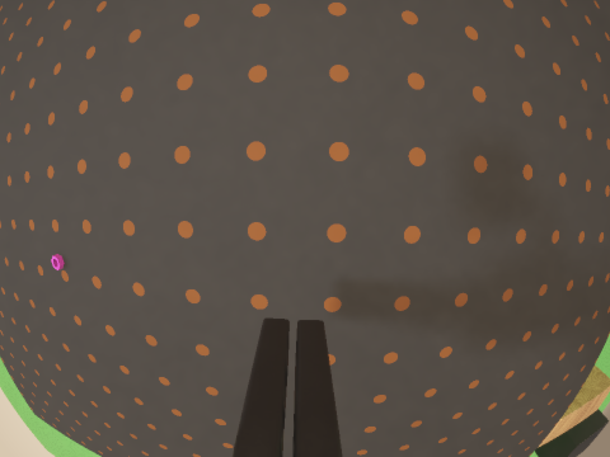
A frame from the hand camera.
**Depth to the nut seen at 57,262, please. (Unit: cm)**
12.7cm

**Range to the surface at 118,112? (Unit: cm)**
11.1cm

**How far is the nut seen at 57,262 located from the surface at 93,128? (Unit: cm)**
9.5cm

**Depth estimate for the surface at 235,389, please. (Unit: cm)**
14.7cm

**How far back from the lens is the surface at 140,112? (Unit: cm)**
11.1cm

